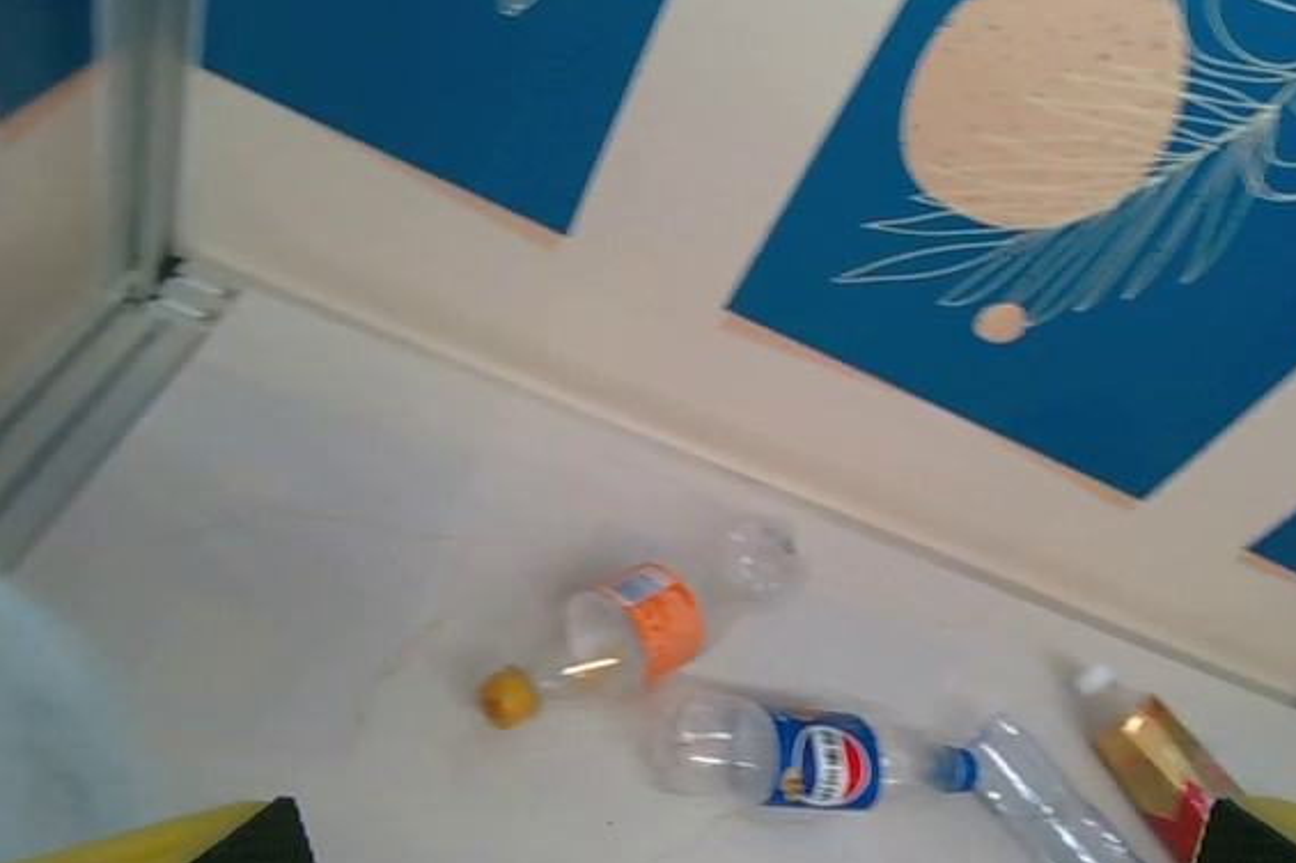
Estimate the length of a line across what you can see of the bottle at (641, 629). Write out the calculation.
Real size ≈ 6.7 cm
Edge pixels: (614, 575), (665, 676)
Size in the image = sqrt((665 - 614)^2 + (676 - 575)^2) = 113 px
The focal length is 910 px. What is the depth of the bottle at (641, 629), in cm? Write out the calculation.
Distance from the camera = focal length * real size / size in the image = 910 * 6.7 / 113 = 54.0 cm
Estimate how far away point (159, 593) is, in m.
0.475
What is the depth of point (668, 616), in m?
0.538
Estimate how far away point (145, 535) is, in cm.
49.2
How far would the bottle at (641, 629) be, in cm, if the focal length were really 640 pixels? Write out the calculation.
Distance from the camera = focal length * real size / size in the image = 640 * 6.7 / 113 = 37.9 cm
